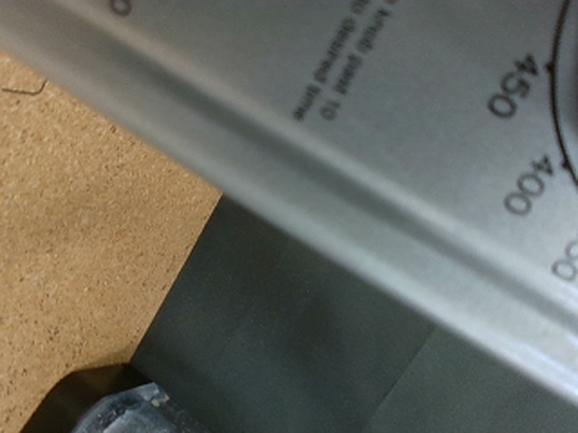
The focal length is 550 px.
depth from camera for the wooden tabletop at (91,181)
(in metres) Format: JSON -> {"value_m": 0.282}
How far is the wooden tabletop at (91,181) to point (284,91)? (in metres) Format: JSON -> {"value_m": 0.246}
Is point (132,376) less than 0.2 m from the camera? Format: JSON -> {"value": false}
